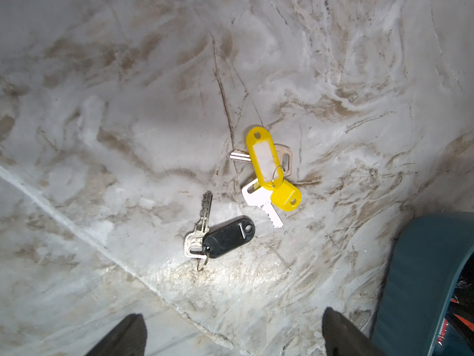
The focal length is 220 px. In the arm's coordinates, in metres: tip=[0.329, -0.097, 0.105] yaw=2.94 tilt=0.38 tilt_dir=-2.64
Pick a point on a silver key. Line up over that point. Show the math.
Silver key: pixel (258, 199)
Going straight down, the gripper lands at: (203, 241)
Gap right in the image ≈ 0.049 m
Gap up in the image ≈ 0.029 m
Image right, in the arm's axes = (cos(yaw), sin(yaw)) = (cos(2.94), sin(2.94)) = (-0.980, 0.200)
Image up, in the arm's axes = (-sin(yaw), cos(yaw)) = (-0.200, -0.980)
Move = gap right × image right + gap up × image up = 0.049 × (-0.980, 0.200) + 0.029 × (-0.200, -0.980) = (-0.054, -0.019) m
Goal = tip + move = (0.329, -0.097) + (-0.054, -0.019) = (0.275, -0.116) m
Distance to move = √((-0.054)² + (-0.019)²) = 0.057 m
Lined up before the move (within 0.02 m)? 0.057 ≥ 0.02, so no
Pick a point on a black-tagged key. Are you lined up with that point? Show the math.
Black-tagged key: pixel (232, 235)
Going straight down, the gripper lands at: (203, 241)
Gap right in the image ≈ 0.025 m
Gap up in the image ≈ 0.001 m
Image right, in the arm's axes = (cos(yaw), sin(yaw)) = (cos(2.94), sin(2.94)) = (-0.980, 0.200)
Image up, in the arm's axes = (-sin(yaw), cos(yaw)) = (-0.200, -0.980)
Move = gap right × image right + gap up × image up = 0.025 × (-0.980, 0.200) + 0.001 × (-0.200, -0.980) = (-0.025, 0.004) m
Goal = tip + move = (0.329, -0.097) + (-0.025, 0.004) = (0.304, -0.093) m
Distance to move = √((-0.025)² + 0.004²) = 0.025 m
Lined up (within 0.02 m)? 0.025 ≥ 0.02, so no
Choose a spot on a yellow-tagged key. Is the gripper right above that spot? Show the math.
Yellow-tagged key: pixel (262, 152)
Going straight down, the gripper lands at: (203, 241)
Gap right in the image ≈ 0.049 m
Gap up in the image ≈ 0.066 m
Image right, in the arm's axes = (cos(yaw), sin(yaw)) = (cos(2.94), sin(2.94)) = (-0.980, 0.200)
Image up, in the arm's axes = (-sin(yaw), cos(yaw)) = (-0.200, -0.980)
Move = gap right × image right + gap up × image up = 0.049 × (-0.980, 0.200) + 0.066 × (-0.200, -0.980) = (-0.061, -0.055) m
Goal = tip + move = (0.329, -0.097) + (-0.061, -0.055) = (0.268, -0.152) m
Distance to move = √((-0.061)² + (-0.055)²) = 0.082 m
Lined up (within 0.02 m)? 0.082 ≥ 0.02, so no
